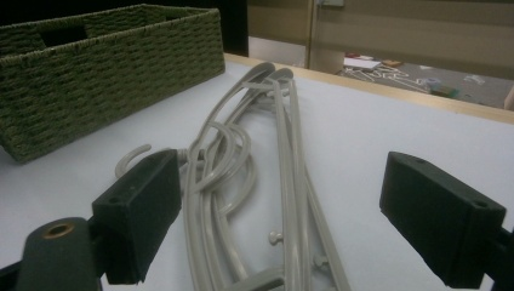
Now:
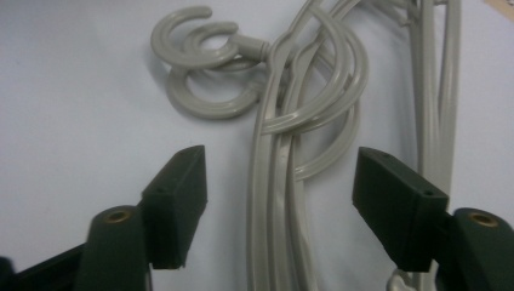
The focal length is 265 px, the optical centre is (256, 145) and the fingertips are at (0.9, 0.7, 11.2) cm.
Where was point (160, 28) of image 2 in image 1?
[119, 164]
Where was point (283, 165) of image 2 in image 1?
[207, 209]
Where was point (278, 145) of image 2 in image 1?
[202, 199]
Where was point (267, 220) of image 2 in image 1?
[200, 243]
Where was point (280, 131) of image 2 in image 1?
[202, 188]
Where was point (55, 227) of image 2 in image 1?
out of view
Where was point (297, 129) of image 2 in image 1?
[215, 183]
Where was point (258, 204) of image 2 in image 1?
[193, 234]
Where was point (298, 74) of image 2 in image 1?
[210, 157]
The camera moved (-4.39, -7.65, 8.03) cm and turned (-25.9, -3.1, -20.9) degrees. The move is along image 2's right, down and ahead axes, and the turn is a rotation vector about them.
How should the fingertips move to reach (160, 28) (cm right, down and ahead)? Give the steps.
Same point in image 1: (119, 164)
Lens distortion: small
Corrected for the turn = (119, 164) rotated by (25.9, 3.1, 20.9) degrees = (147, -12)
Parallax in y = -12 - 28 = -40 px
Pixels from centre = -12 - 145 = -157 px
Depth = (focal length * move down - pixels from centre * move ahead) / parallax = (265 * (-7.65) - (-157) * 8.03) / (-40) = (-2027.25 - (-1260.71)) / (-40) = -766.54 / (-40) = 19.2 cm
Right of the camera = (x - centre x) * depth / focal length = (160 - 256) * 19.2 / 265 = -7.0 cm
Down from the camera = (y - centre y) * depth / focal length = (28 - 145) * 19.2 / 265 = -8.5 cm
Offset = (right, down, depth) - fingertips = (-7.0, -8.5, 19.2) - (0.9, 0.7, 11.2) = (-7.9, -9.2, 8.0) cm
Would the fingertips close on that exact spot? no
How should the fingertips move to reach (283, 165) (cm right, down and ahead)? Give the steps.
Same point in image 1: (207, 209)
Lens distortion: small
Corrected for the turn = (207, 209) rotated by (25.9, 3.1, 20.9) degrees = (224, 70)
Parallax in y = 70 - 165 = -95 px
Pixels from centre = 70 - 145 = -75 px
Depth = (focal length * move down - pixels from centre * move ahead) / parallax = (265 * (-7.65) - (-75) * 8.03) / (-95) = (-2027.25 - (-602.25)) / (-95) = -1425 / (-95) = 15.0 cm
Right of the camera = (x - centre x) * depth / focal length = (283 - 256) * 15.0 / 265 = 1.5 cm
Down from the camera = (y - centre y) * depth / focal length = (165 - 145) * 15.0 / 265 = 1.1 cm
Offset = (right, down, depth) - fingertips = (1.5, 1.1, 15.0) - (0.9, 0.7, 11.2) = (0.6, 0.4, 3.8) cm
Would the fingertips close on that exact spot? no
